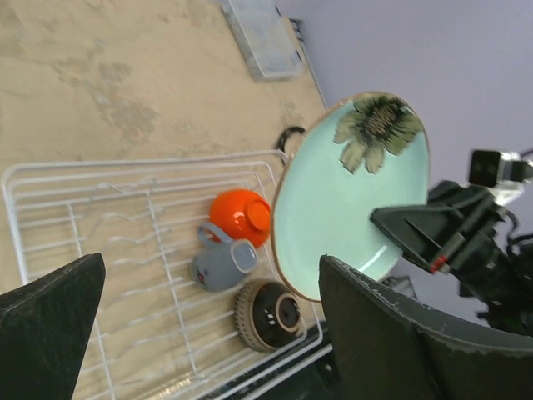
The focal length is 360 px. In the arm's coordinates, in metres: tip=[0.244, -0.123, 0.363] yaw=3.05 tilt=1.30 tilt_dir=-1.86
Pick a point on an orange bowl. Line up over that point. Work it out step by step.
Orange bowl: at (241, 212)
Going straight down, the gripper lands at: (45, 318)
Error right in the image ~ 0.229 m
Error up in the image ~ 0.161 m
Image right, in the arm's axes = (cos(yaw), sin(yaw)) = (cos(3.05), sin(3.05)) = (-0.996, 0.091)
Image up, in the arm's axes = (-sin(yaw), cos(yaw)) = (-0.091, -0.996)
Move = error right * image right + error up * image up = 0.229 * (-0.996, 0.091) + 0.161 * (-0.091, -0.996) = (-0.243, -0.140) m
New position = tip + move = (0.244, -0.123) + (-0.243, -0.140) = (0.001, -0.263) m
Length of the move = sqrt((-0.243)**2 + (-0.140)**2) = 0.280 m
Lined up before moving (within 0.02 m)? 0.280 >= 0.02, so no
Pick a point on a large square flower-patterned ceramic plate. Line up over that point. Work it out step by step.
Large square flower-patterned ceramic plate: at (356, 171)
Going straight down, the gripper lands at: (45, 318)
Error right in the image ~ 0.194 m
Error up in the image ~ 0.122 m
Image right, in the arm's axes = (cos(yaw), sin(yaw)) = (cos(3.05), sin(3.05)) = (-0.996, 0.091)
Image up, in the arm's axes = (-sin(yaw), cos(yaw)) = (-0.091, -0.996)
Move = error right * image right + error up * image up = 0.194 * (-0.996, 0.091) + 0.122 * (-0.091, -0.996) = (-0.204, -0.104) m
New position = tip + move = (0.244, -0.123) + (-0.204, -0.104) = (0.040, -0.227) m
Length of the move = sqrt((-0.204)**2 + (-0.104)**2) = 0.229 m
Lined up before moving (within 0.02 m)? 0.229 >= 0.02, so no
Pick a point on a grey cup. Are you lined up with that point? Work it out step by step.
Grey cup: at (224, 262)
Going straight down, the gripper lands at: (45, 318)
Error right in the image ~ 0.185 m
Error up in the image ~ 0.073 m
Image right, in the arm's axes = (cos(yaw), sin(yaw)) = (cos(3.05), sin(3.05)) = (-0.996, 0.091)
Image up, in the arm's axes = (-sin(yaw), cos(yaw)) = (-0.091, -0.996)
Move = error right * image right + error up * image up = 0.185 * (-0.996, 0.091) + 0.073 * (-0.091, -0.996) = (-0.191, -0.056) m
New position = tip + move = (0.244, -0.123) + (-0.191, -0.056) = (0.053, -0.179) m
Length of the move = sqrt((-0.191)**2 + (-0.056)**2) = 0.199 m
Lined up (within 0.02 m)? 0.199 >= 0.02, so no
